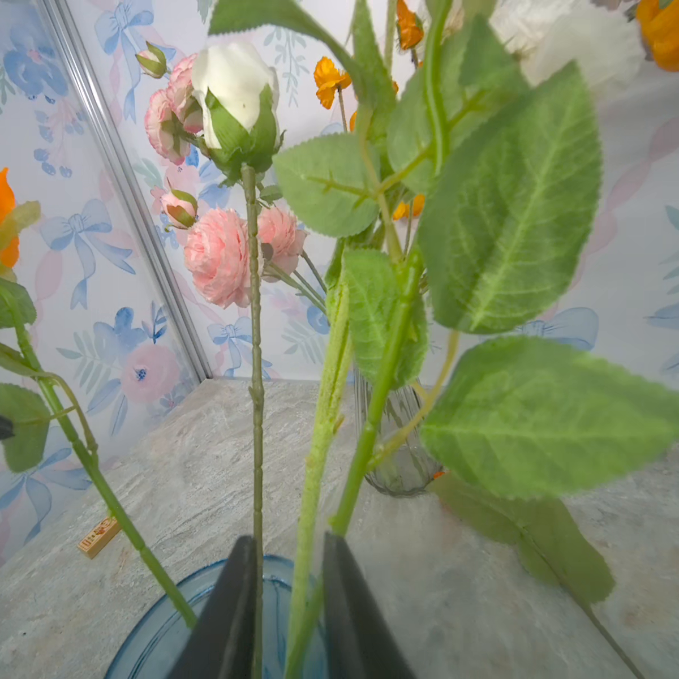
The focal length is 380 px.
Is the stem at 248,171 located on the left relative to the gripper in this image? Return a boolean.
True

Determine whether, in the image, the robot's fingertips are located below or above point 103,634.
Above

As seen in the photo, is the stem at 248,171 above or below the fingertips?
Above

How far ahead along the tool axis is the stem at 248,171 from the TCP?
15.9 centimeters

